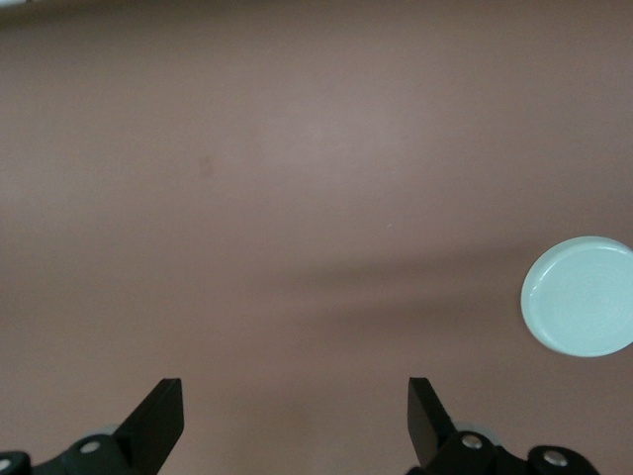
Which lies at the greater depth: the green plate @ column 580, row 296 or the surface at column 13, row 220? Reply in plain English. the surface at column 13, row 220
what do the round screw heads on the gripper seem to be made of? shiny metal
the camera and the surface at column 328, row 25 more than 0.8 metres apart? no
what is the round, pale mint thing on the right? it looks like a small plate or shallow dish.
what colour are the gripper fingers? the gripper fingers are black.
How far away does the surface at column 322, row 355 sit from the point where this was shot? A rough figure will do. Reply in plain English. Close to 0.61 metres.
